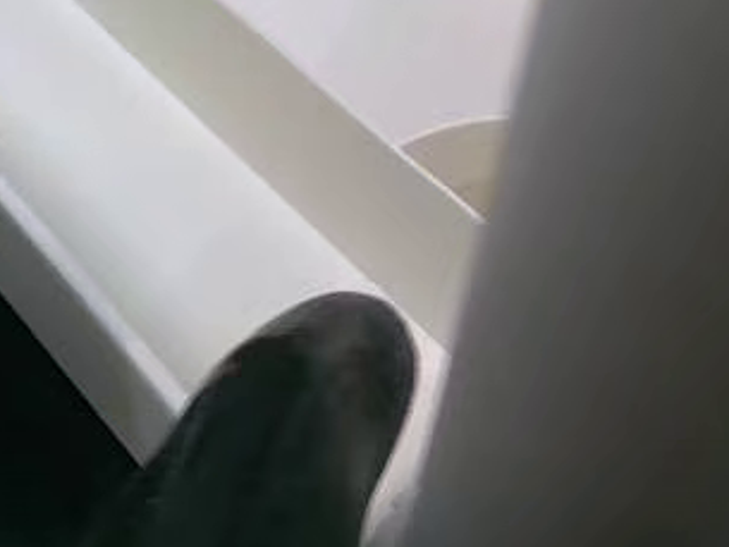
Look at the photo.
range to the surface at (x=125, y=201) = 6in.
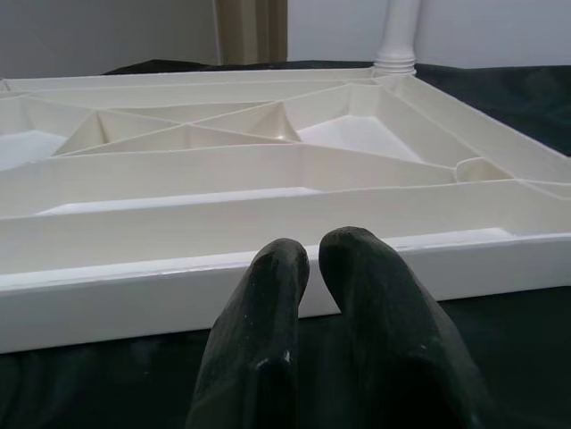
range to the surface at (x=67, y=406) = 5in.
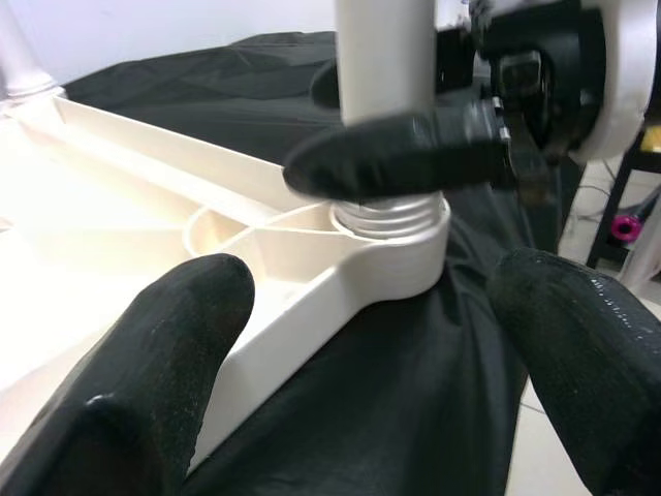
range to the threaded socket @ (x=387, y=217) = 7in.
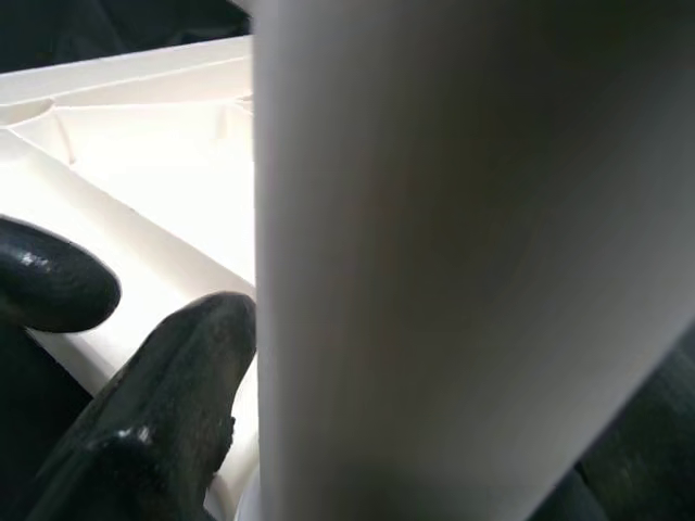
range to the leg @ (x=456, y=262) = 2in.
